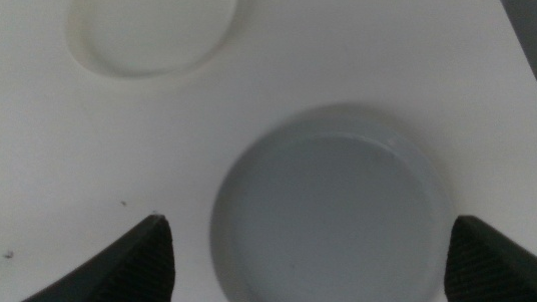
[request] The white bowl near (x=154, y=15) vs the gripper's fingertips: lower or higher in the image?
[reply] higher
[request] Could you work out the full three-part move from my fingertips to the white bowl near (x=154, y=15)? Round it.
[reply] 15 cm to the left, 2 cm up and 39 cm forward
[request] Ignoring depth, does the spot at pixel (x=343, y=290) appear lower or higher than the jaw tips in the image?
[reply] lower
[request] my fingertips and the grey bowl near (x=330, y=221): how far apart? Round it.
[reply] 25 cm
